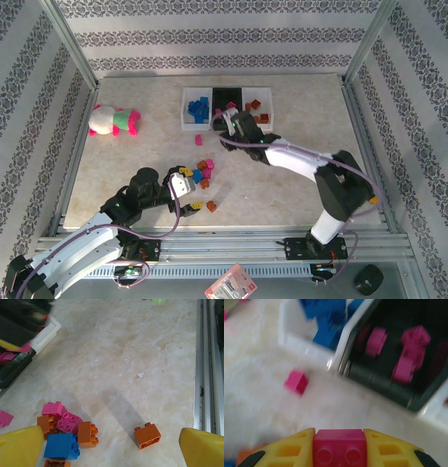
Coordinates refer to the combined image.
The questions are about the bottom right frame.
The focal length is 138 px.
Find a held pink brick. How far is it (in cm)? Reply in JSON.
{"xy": [339, 447], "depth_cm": 7.7}
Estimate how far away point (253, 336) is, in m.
0.291
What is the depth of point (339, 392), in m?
0.226
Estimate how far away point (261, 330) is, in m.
0.297
